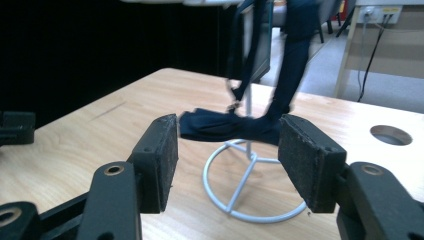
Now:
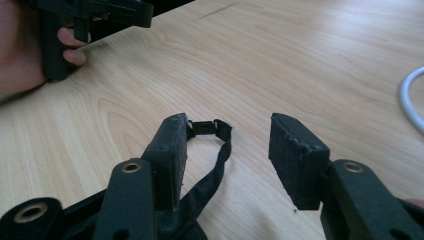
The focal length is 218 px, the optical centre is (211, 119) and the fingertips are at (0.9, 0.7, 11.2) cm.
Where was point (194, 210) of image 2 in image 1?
out of view
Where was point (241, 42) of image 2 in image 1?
[118, 139]
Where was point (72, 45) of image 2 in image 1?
out of view
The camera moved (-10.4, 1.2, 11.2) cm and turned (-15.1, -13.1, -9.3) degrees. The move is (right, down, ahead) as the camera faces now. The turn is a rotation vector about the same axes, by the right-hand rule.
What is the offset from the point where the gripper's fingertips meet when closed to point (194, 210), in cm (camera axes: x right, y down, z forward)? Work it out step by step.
Same point in image 1: out of view, so can't triangulate
Estimated depth ≈ 12.6 cm
Right of the camera = (x − centre x) × depth ÷ focal length = (194 − 211) × 12.6 ÷ 218 = -1.0 cm
Down from the camera = (y − centre y) × depth ÷ focal length = (210 − 119) × 12.6 ÷ 218 = 5.3 cm
From the fingertips = (right, down, depth) − fingertips = (-1.0, 5.3, 12.6) − (0.9, 0.7, 11.2) = (-1.9, 4.6, 1.4) cm
Is that point where the fingertips would close? no
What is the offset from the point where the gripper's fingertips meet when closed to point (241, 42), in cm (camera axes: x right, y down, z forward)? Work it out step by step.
Same point in image 1: (118, 139)
Lens distortion: small
Corrected for the turn = (118, 139) rotated by (15.1, 13.1, 9.3) degrees = (174, 71)
Disparity in x = 174 − 241 = -67 px
Pixels from centre = 174 − 211 = -37 px
Depth = (focal length × move right − pixels from centre × move ahead) ÷ disparity = (218 × (-10.4) − (-37) × 11.2) ÷ (-67) = (-2267.2 − (-414.4)) ÷ (-67) = -1852.8 ÷ (-67) = 27.7 cm
Right of the camera = (x − centre x) × depth ÷ focal length = (241 − 211) × 27.7 ÷ 218 = 3.8 cm
Down from the camera = (y − centre y) × depth ÷ focal length = (42 − 119) × 27.7 ÷ 218 = -9.8 cm
From the fingertips = (right, down, depth) − fingertips = (3.8, -9.8, 27.7) − (0.9, 0.7, 11.2) = (2.9, -10.5, 16.5) cm
Is that point where the fingertips would close? no
